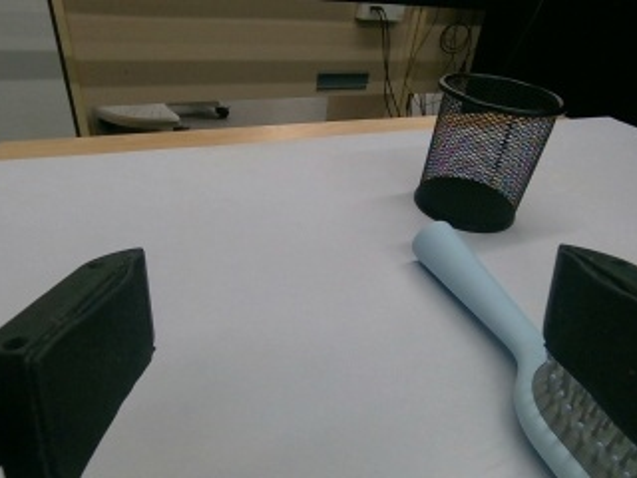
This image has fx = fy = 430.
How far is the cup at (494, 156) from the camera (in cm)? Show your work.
Real span: about 7.5 cm
Endpoints: (433, 137), (533, 168)
Span in pixels = sqrt((533 - 433)^2 + (168 - 137)^2) = 105 px
Distance = focal length * real span / span in pixels = 430 * 7.5 / 105 = 30.7 cm
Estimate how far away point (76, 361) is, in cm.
6.4
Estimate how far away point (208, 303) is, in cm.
24.4
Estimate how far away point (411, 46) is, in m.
1.588
